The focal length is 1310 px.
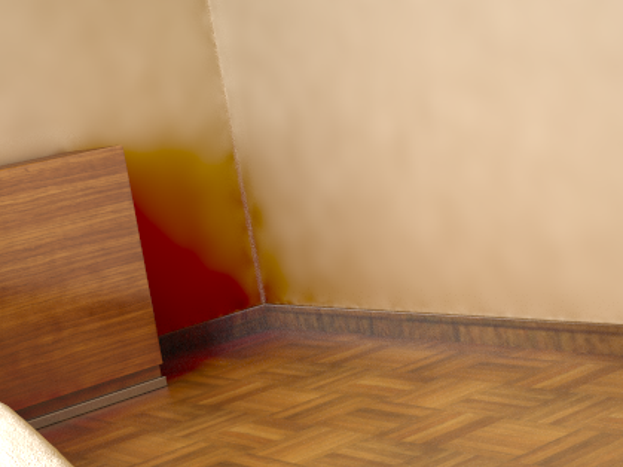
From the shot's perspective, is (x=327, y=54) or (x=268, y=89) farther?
(x=268, y=89)

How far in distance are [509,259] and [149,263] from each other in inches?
61.6

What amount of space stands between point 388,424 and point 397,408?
162 millimetres

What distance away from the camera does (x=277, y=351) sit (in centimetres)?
515

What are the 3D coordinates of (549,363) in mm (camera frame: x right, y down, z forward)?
(739, 397, 4270)

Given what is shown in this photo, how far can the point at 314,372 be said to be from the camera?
15.4ft

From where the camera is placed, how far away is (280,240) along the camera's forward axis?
550 centimetres

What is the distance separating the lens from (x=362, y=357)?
4801 millimetres

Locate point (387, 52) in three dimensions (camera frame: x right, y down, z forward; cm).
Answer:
(27, -65, 473)

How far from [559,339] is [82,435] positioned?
5.20 ft

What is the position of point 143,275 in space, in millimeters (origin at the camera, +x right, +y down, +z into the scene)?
(-614, 153, 4826)

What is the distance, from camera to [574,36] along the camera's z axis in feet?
13.3

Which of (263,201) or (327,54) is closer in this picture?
(327,54)

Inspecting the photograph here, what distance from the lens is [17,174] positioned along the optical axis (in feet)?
14.8

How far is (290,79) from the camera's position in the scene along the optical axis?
5206 mm

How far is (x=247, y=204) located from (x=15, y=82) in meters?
1.17

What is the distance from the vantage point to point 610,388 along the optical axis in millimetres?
3877

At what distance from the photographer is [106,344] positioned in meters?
4.73

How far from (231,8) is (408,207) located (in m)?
1.22

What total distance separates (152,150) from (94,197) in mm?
700
